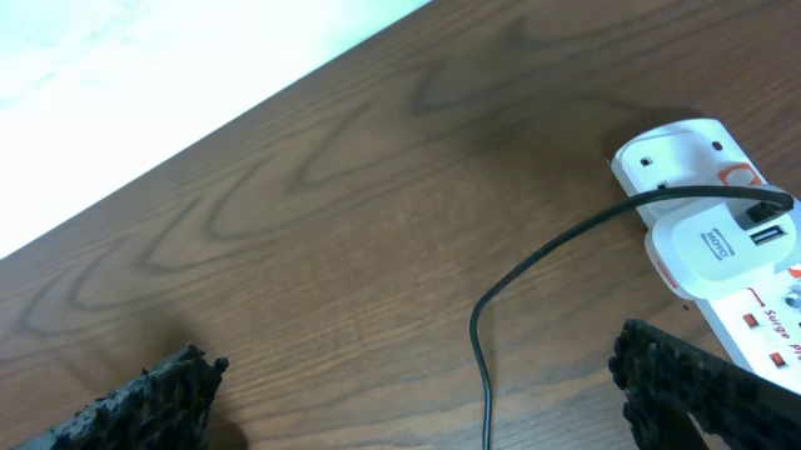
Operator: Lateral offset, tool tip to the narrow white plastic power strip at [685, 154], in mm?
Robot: 179 mm right
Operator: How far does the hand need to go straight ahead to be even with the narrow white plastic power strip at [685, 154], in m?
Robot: 0.175 m
